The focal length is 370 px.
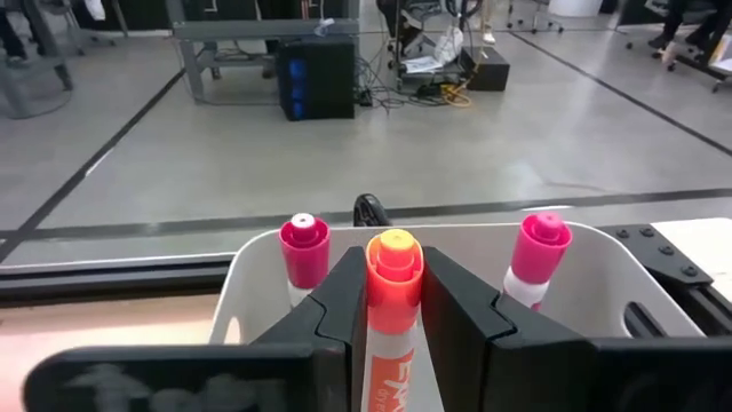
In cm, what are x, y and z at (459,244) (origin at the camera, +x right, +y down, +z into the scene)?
(5.1, 2.2, 20.0)

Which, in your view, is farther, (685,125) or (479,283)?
(685,125)

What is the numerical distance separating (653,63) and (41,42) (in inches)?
209.52

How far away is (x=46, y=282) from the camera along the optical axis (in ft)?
0.810

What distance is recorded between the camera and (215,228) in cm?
162.4

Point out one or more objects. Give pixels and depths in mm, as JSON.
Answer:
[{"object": "pink-capped pens", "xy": [304, 248], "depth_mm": 130}]

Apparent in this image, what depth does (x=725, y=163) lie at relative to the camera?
2095 millimetres

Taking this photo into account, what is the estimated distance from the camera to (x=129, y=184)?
6.190 ft

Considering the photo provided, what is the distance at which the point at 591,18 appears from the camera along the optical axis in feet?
16.247

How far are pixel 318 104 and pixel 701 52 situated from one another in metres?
3.547

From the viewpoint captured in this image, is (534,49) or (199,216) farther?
(534,49)

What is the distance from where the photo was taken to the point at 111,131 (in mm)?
2370

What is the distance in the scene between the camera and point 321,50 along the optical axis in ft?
7.332

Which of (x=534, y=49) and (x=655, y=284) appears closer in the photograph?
(x=655, y=284)

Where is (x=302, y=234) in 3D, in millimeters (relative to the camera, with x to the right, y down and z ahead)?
(-21, 11, 130)

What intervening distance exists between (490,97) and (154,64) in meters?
3.043

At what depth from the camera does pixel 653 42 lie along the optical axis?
3.821 m

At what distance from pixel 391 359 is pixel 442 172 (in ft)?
6.418
